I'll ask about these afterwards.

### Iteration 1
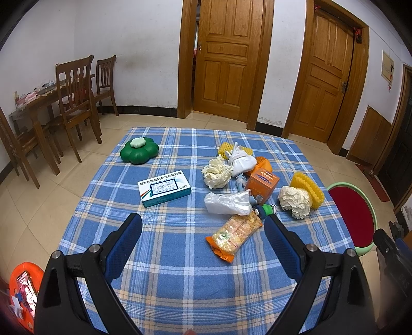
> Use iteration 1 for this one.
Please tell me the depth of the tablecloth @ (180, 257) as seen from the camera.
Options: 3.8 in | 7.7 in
7.7 in

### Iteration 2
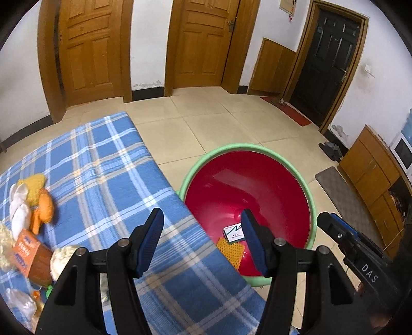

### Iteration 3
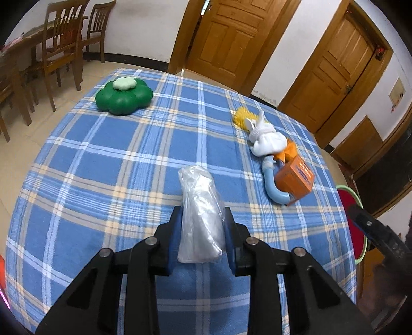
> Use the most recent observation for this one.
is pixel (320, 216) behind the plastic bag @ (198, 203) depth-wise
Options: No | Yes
Yes

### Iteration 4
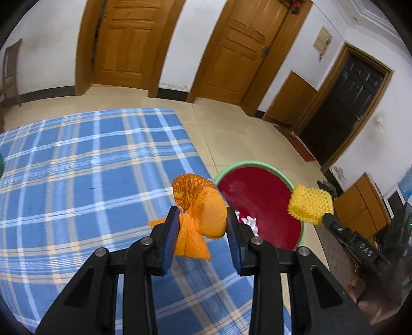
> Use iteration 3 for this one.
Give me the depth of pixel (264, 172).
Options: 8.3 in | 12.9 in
8.3 in
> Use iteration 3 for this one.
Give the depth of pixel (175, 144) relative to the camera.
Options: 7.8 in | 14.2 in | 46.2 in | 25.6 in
7.8 in
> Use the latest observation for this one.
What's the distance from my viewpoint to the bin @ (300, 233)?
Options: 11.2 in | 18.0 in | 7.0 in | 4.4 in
11.2 in
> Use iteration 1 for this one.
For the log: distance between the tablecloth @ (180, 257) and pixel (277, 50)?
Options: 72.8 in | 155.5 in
72.8 in
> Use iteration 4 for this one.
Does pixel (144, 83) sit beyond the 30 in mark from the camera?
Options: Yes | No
Yes
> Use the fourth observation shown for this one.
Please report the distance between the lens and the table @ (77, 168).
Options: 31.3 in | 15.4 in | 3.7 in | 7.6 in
7.6 in
